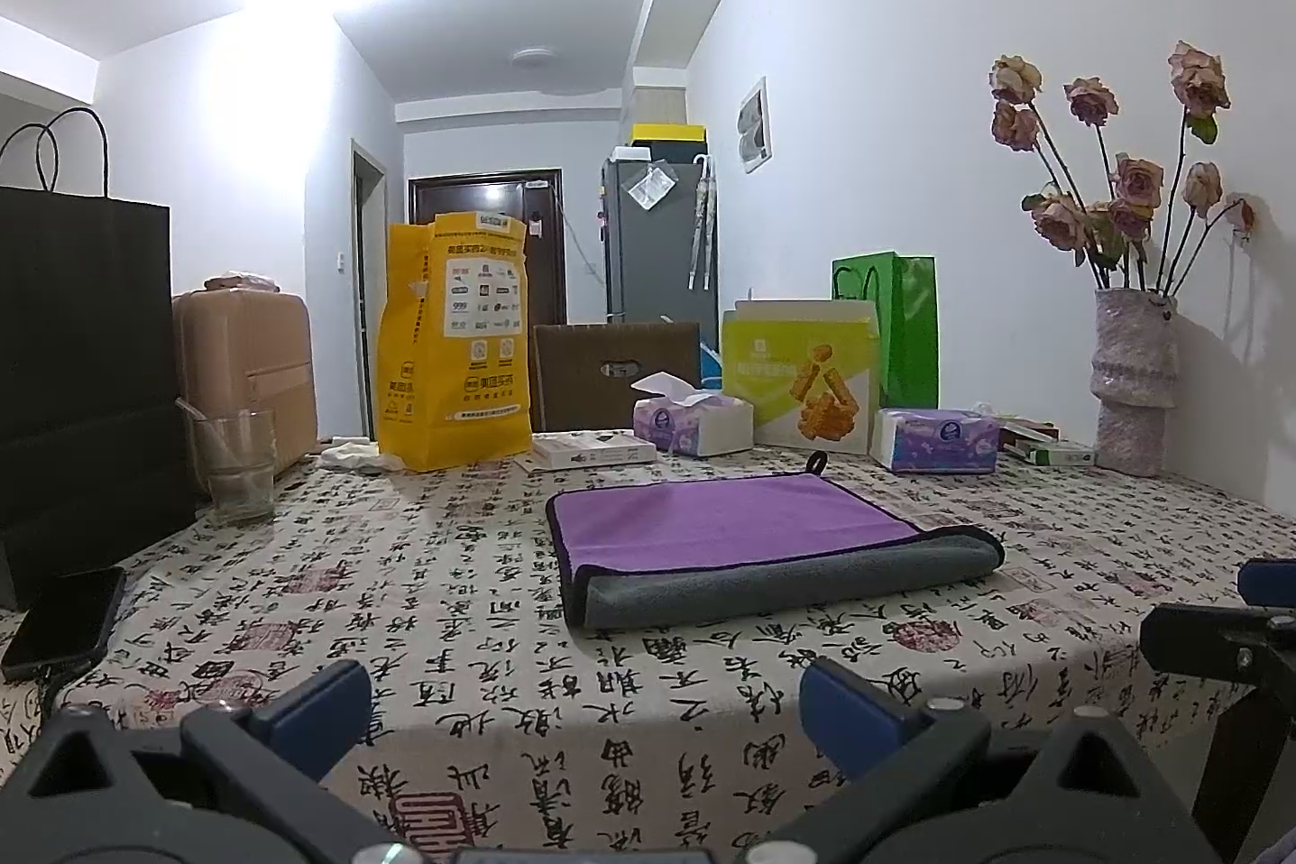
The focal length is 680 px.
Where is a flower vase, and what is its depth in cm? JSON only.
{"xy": [1131, 388], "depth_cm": 62.0}
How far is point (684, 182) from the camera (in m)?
3.15
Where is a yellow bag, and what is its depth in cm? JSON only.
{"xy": [457, 342], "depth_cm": 74.7}
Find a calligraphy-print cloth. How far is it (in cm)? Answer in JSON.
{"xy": [499, 620], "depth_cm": 37.7}
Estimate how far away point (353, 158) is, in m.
3.43
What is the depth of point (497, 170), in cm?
461.9
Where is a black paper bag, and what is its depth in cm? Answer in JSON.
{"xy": [50, 388], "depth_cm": 39.0}
